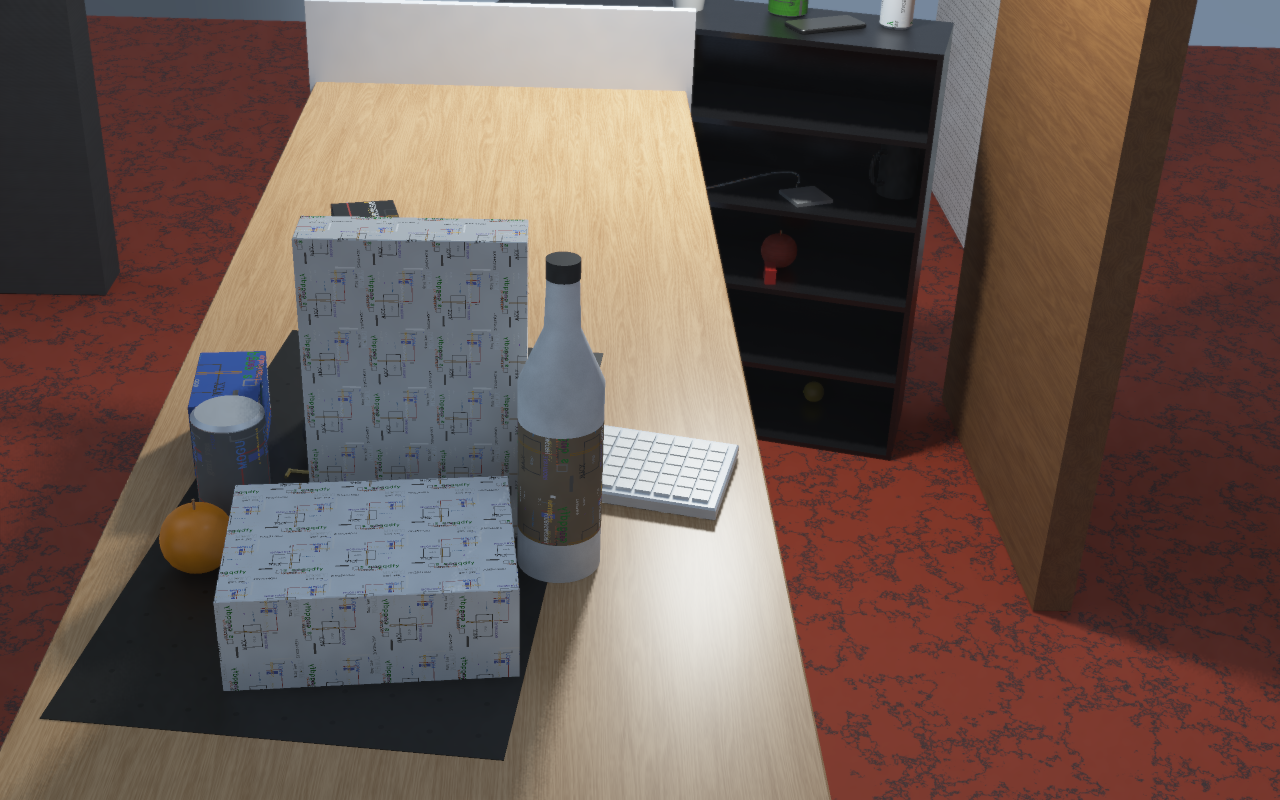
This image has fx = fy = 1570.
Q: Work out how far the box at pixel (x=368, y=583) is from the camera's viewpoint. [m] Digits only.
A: 1.25
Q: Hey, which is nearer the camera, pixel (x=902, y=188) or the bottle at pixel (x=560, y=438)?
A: bottle at pixel (x=560, y=438)
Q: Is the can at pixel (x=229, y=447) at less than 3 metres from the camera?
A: yep
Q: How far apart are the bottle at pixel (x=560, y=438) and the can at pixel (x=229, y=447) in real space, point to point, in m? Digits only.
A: 0.30
